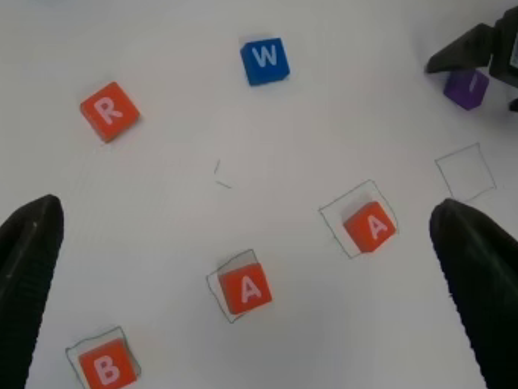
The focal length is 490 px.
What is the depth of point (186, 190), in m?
0.361
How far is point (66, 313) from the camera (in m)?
0.331
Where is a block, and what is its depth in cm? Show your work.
Pixel: (111, 113)
Edges: (96, 94), (124, 130)
Span in the image = √((124 − 96)² + (130 − 94)²) = 46 px
Actual span ≈ 3.1 cm
Depth = focal length × actual span ÷ span in the image = 490 × 3.1 ÷ 46 = 33.0 cm
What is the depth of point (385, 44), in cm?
42.1
